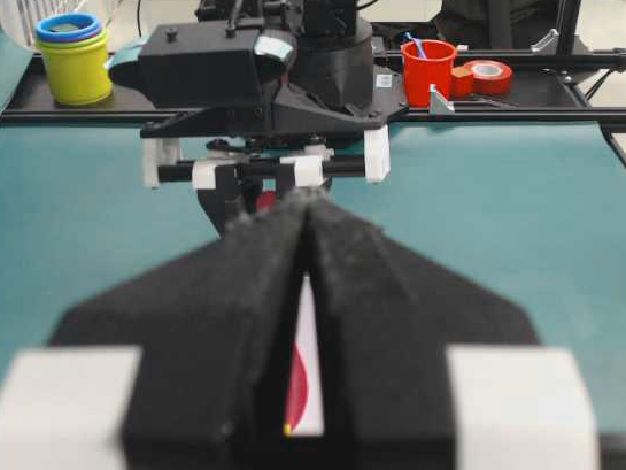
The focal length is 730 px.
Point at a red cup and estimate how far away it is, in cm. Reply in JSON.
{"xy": [426, 71], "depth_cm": 84.5}
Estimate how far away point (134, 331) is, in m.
0.062
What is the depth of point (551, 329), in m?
0.539
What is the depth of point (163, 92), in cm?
38.9
